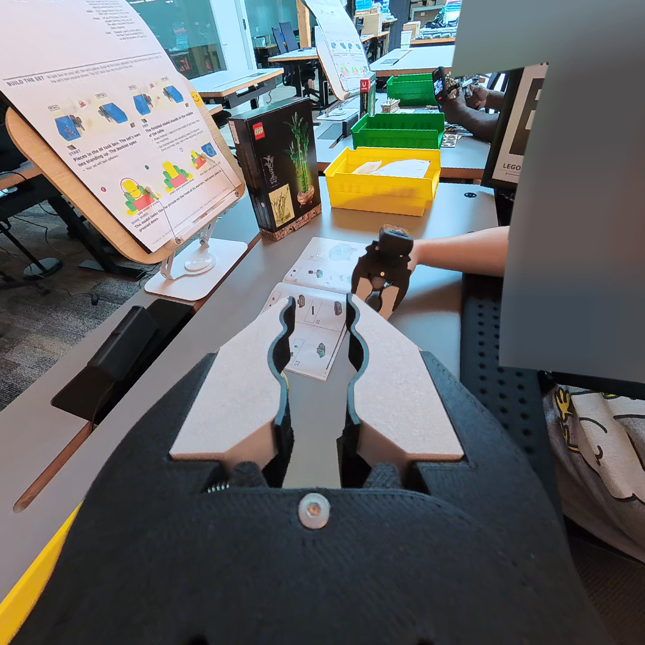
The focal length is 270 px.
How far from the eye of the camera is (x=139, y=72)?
0.44 metres

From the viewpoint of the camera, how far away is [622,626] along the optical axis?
0.979 ft

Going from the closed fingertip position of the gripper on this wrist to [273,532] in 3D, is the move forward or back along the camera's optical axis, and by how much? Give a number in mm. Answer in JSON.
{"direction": "back", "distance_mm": 105}

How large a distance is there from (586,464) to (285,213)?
0.71m

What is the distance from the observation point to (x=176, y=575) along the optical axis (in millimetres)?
43

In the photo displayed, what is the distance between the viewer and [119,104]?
0.42 m

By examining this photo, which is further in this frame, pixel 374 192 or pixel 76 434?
pixel 374 192

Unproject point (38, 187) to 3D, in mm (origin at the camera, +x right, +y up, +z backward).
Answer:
(-1295, 613, -1233)

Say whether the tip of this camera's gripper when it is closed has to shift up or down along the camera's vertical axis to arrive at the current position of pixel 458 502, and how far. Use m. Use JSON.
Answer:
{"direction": "down", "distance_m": 0.051}

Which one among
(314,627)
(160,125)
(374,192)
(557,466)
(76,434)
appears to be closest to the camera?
(314,627)

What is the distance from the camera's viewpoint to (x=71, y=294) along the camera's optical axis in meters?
1.79

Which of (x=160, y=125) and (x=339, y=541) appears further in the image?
(x=160, y=125)

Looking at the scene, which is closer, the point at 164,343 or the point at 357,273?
the point at 357,273

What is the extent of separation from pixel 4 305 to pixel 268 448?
8.741 ft

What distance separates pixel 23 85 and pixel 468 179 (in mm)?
1080

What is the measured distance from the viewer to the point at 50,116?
1.153 feet

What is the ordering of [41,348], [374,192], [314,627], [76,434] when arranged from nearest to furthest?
[314,627], [76,434], [374,192], [41,348]

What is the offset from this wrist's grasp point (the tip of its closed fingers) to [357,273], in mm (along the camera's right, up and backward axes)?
(59, 68, -298)

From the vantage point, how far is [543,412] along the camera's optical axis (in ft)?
1.17

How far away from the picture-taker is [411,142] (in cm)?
88.6

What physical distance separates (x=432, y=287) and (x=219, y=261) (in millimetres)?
495

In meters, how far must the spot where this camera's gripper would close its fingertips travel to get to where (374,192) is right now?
0.68

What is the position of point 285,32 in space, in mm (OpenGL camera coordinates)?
(-612, 4833, -4504)

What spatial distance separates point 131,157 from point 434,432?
1.868 ft

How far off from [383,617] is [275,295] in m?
0.54

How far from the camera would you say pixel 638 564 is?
32.9 cm

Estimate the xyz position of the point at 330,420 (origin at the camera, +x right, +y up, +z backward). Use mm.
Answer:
(12, -139, -385)
